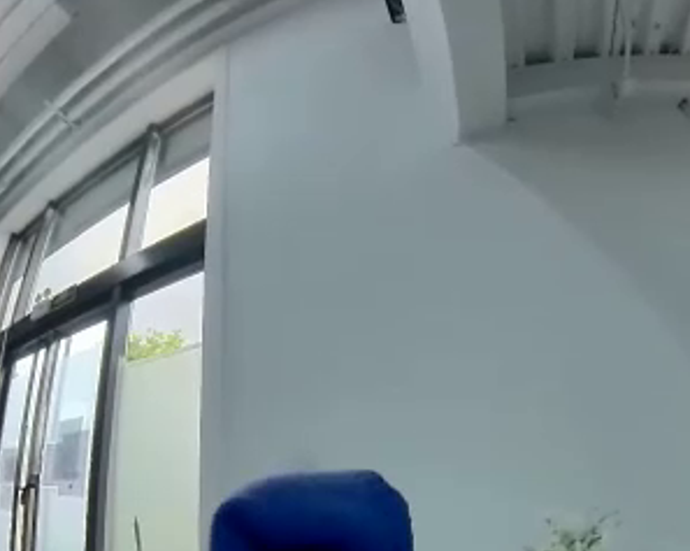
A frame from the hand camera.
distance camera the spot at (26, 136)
2.89 meters
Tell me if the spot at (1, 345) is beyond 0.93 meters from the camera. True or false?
true
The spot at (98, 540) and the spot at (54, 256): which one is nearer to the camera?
the spot at (98, 540)
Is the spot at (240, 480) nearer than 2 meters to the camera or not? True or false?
true
